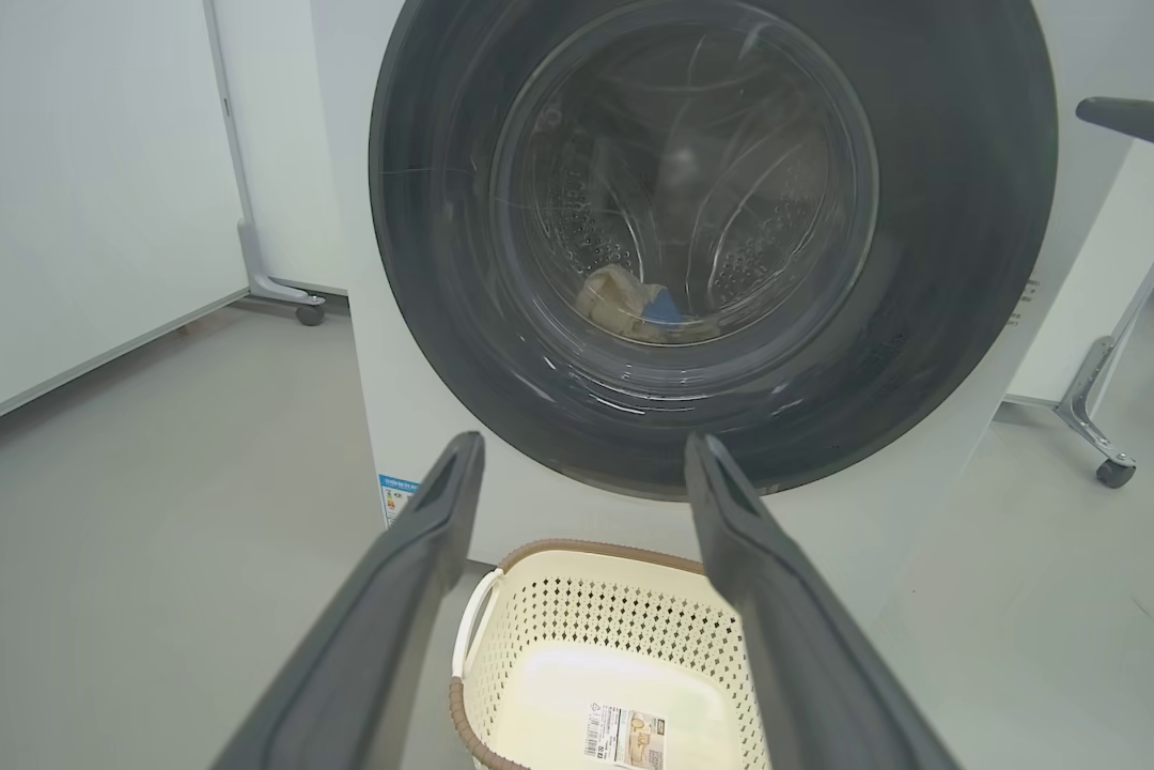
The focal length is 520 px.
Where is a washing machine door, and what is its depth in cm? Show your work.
Position in the image: (968, 267)
Opposite edges: (378, 250), (1038, 250)
Apparent size = 1038 - 378 = 660 px
Actual size ~ 46.3 cm
Distance from the camera = focal length * actual size / apparent size = 520 * 46.3 / 660 = 36.5 cm
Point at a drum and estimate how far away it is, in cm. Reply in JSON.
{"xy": [574, 204], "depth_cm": 48.4}
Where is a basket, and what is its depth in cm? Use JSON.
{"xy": [605, 620], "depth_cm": 56.8}
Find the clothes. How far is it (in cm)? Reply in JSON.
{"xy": [637, 305], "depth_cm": 55.3}
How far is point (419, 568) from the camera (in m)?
0.08
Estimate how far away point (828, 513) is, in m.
0.50
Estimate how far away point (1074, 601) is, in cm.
68.8
